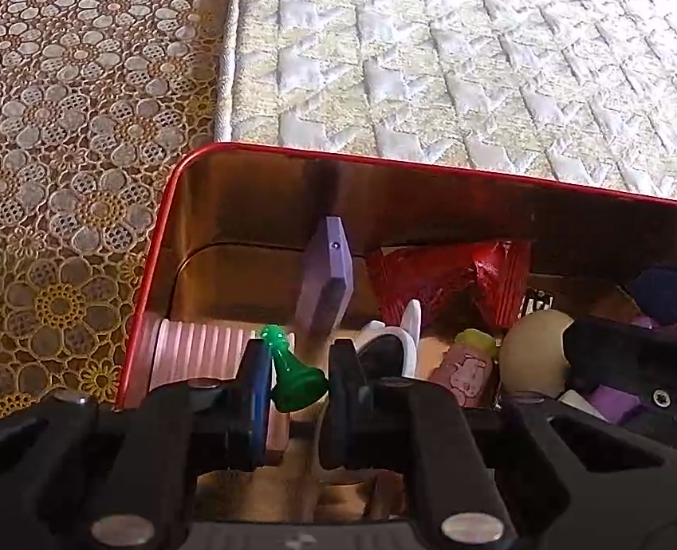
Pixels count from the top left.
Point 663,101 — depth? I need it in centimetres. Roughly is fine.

About 32 centimetres

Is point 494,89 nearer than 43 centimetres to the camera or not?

Yes

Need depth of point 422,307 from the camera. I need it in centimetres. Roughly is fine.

About 20 centimetres

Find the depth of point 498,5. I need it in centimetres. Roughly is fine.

About 34 centimetres

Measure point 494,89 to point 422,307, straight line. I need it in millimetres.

About 155 millimetres

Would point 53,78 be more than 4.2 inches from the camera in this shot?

Yes

